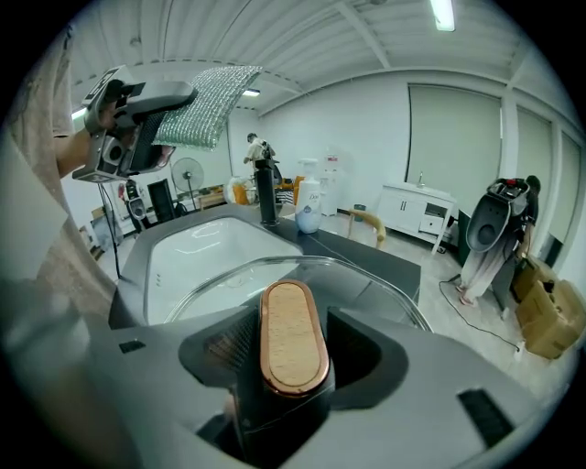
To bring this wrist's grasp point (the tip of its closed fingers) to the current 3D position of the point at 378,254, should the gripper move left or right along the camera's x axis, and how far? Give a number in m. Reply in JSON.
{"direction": "right", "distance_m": 0.181}

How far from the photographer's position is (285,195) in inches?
124.95

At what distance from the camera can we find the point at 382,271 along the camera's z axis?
0.214 meters

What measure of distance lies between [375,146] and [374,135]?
201mm

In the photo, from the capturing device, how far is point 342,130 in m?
2.160

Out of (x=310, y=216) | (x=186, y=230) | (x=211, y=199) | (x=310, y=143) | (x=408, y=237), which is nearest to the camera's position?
(x=310, y=216)

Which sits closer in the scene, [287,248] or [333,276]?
[333,276]

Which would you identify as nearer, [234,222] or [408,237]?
[234,222]

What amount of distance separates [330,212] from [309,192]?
8.631 ft

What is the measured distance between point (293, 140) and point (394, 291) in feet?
12.601

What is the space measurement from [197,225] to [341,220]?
2476mm

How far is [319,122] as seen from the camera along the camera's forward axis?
2.394m

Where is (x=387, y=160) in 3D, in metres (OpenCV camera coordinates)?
(1.594, -1.342, 1.879)

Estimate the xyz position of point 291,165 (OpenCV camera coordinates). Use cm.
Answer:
(-5.4, -196.6, 336.8)

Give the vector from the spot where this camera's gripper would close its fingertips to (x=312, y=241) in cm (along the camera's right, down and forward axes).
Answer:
(5.0, -5.0, 20.5)

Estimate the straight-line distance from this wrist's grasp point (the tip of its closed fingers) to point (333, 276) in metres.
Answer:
0.126

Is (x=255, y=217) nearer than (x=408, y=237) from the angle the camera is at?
Yes

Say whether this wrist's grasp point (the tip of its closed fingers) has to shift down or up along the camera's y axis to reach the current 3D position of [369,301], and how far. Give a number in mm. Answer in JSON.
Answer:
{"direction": "down", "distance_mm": 32}

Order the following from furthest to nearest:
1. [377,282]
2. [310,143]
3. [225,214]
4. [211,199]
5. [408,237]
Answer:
1. [211,199]
2. [310,143]
3. [408,237]
4. [225,214]
5. [377,282]

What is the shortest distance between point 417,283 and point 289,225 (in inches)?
12.71

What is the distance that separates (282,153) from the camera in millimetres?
3435

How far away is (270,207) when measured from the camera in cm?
38.9

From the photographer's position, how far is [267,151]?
7.470ft

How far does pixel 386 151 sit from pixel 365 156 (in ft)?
1.253

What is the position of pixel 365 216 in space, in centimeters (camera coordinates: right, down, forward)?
(41.0, -13.2, 72.6)

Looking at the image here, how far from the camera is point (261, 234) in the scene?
360 mm

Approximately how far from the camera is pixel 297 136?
114.60 inches
